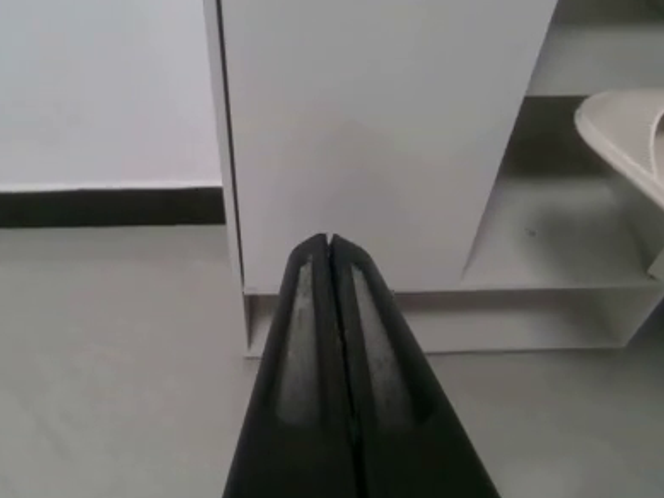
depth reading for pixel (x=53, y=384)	24.4 in.
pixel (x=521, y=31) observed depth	16.2 in.
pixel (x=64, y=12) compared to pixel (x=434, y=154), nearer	Pixel (x=434, y=154).
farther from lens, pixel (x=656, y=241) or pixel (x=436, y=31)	Pixel (x=656, y=241).
